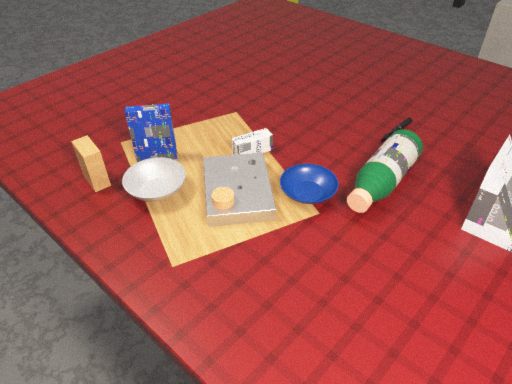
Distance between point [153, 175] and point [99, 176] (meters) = 0.08
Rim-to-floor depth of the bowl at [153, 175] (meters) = 0.02
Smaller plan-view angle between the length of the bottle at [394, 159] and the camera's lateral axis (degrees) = 53
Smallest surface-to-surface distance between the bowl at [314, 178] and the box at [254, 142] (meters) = 0.07
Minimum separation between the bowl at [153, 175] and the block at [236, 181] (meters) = 0.03
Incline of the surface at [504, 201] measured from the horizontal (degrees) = 59
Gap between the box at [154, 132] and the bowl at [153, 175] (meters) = 0.03
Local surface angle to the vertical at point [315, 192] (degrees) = 90
